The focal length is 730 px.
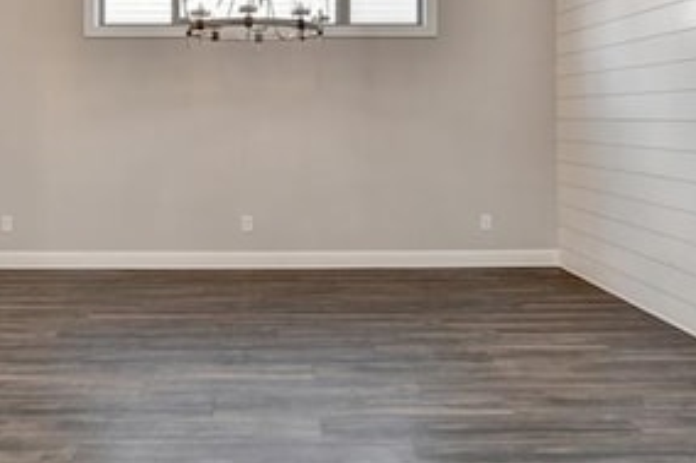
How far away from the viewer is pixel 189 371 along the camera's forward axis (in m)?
3.82

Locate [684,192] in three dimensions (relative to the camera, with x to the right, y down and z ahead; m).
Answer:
(1.96, -0.25, 4.40)

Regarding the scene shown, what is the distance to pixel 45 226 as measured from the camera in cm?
610

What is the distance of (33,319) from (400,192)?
305 cm

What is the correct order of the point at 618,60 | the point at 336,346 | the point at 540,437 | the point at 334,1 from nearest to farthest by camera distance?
the point at 540,437
the point at 336,346
the point at 618,60
the point at 334,1

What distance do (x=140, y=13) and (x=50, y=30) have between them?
767 mm

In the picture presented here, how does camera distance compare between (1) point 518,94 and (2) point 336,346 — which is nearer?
(2) point 336,346

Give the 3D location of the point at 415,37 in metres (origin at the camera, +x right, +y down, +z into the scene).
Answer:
(0.57, -1.65, 6.08)

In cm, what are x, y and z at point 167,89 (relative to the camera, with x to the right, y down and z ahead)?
(-153, -121, 601)

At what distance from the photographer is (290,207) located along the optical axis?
20.4 feet

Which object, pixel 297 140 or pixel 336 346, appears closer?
pixel 336 346

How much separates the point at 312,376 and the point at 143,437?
0.97 m

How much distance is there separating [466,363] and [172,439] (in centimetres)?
163

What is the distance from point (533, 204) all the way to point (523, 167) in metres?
0.32

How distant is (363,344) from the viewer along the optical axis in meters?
4.29

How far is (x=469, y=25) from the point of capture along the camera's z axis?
6103 millimetres

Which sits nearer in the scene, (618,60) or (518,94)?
(618,60)

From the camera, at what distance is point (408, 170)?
623 cm

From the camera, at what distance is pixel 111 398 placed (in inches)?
136

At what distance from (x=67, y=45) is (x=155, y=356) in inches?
125

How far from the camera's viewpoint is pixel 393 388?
3.63 meters

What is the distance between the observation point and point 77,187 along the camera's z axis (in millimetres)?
6066

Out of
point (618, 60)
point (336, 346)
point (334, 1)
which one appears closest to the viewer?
point (336, 346)
